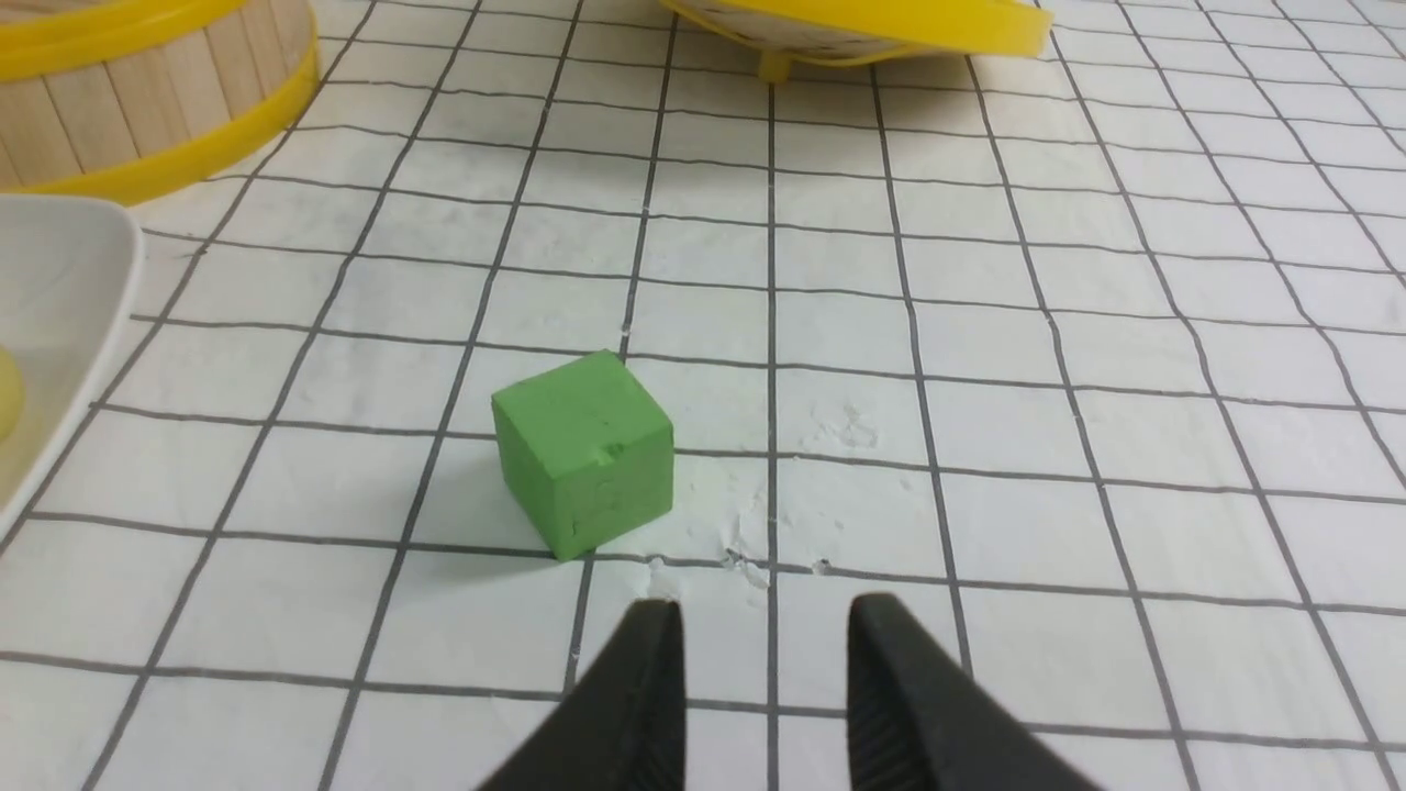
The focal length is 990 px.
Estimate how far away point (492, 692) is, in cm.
23.2
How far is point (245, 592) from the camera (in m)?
0.25
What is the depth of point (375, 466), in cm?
27.9
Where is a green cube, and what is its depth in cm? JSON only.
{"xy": [583, 426], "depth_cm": 24.5}
